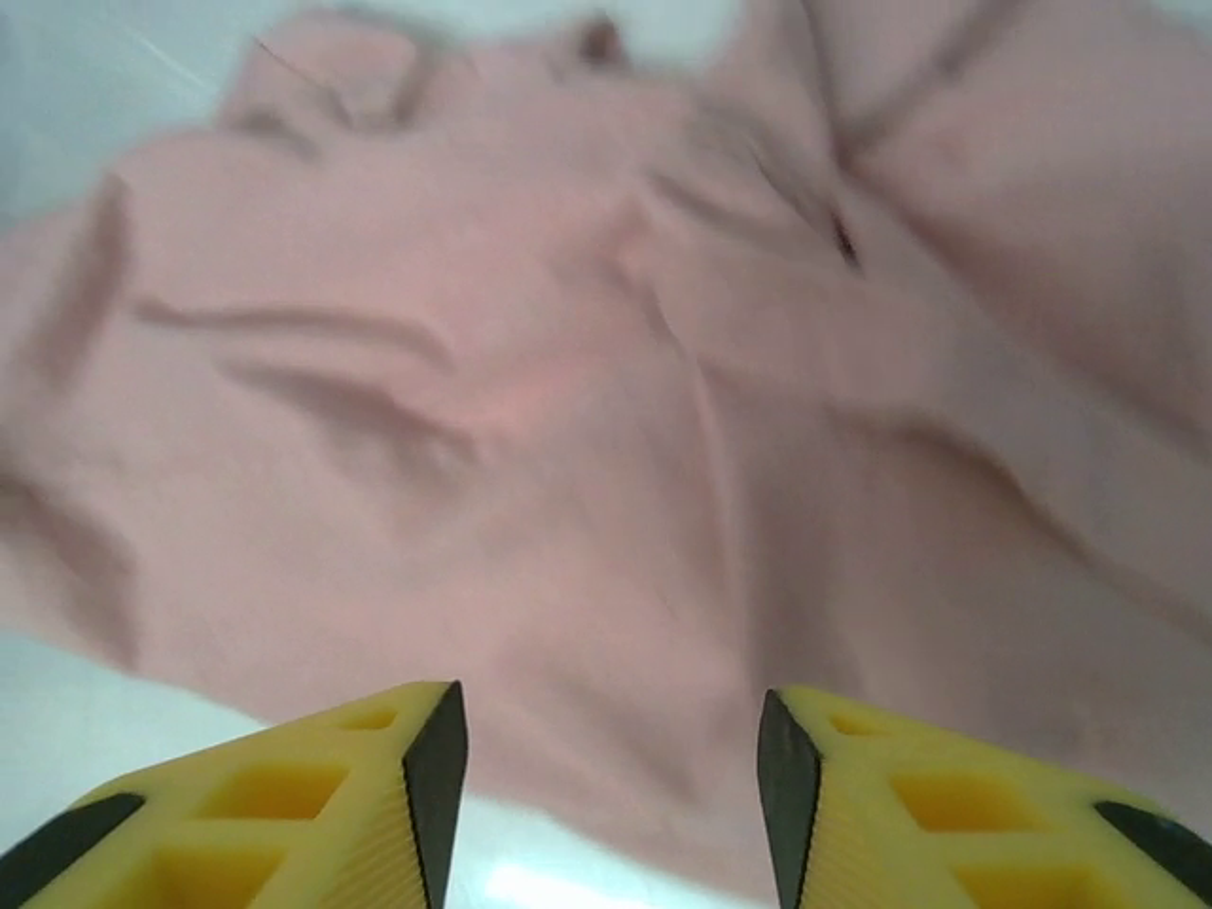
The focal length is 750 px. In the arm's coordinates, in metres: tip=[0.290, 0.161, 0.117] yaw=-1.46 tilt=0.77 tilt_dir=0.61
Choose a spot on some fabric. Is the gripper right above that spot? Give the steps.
Fabric: pixel (612, 396)
Going straight down, the gripper lands at: (763, 669)
Offset right in the image ≈ -0.033 m
Offset up in the image ≈ 0.064 m
Image right, in the arm's axes = (cos(yaw), sin(yaw)) = (cos(-1.46), sin(-1.46)) = (0.111, -0.994)
Image up, in the arm's axes = (-sin(yaw), cos(yaw)) = (0.994, 0.111)
Move = offset right × image right + offset up × image up = -0.033 × (0.111, -0.994) + 0.064 × (0.994, 0.111) = (0.060, 0.040) m
New position = tip + move = (0.290, 0.161) + (0.060, 0.040) = (0.350, 0.201) m
Distance to move = √(0.060² + 0.040²) = 0.072 m
Lined up (within 0.02 m)? 0.072 ≥ 0.02, so no
